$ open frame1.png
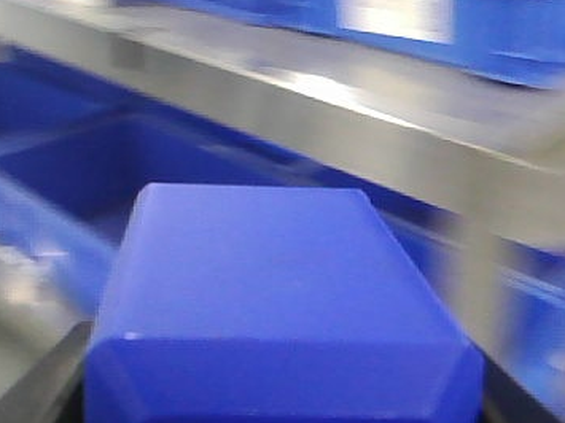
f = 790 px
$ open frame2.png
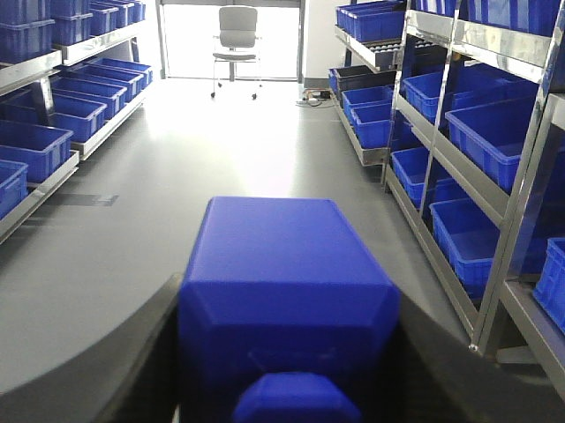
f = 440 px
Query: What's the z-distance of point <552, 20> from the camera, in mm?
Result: 1085 mm
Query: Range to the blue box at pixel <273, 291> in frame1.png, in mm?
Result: 101 mm
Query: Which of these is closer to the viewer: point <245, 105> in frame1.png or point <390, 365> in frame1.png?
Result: point <390, 365> in frame1.png
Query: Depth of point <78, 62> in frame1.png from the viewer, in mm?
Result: 905 mm
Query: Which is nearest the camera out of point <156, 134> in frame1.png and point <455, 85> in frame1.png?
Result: point <455, 85> in frame1.png
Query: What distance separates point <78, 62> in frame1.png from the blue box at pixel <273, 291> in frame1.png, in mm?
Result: 857 mm
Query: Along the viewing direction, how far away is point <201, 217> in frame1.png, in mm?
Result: 127 mm
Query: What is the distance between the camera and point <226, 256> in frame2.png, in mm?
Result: 97 mm
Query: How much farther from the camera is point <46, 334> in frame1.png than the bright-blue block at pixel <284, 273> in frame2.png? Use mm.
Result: 1127 mm
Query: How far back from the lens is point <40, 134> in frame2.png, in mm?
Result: 2270 mm
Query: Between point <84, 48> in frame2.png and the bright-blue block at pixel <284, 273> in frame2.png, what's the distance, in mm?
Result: 2880 mm
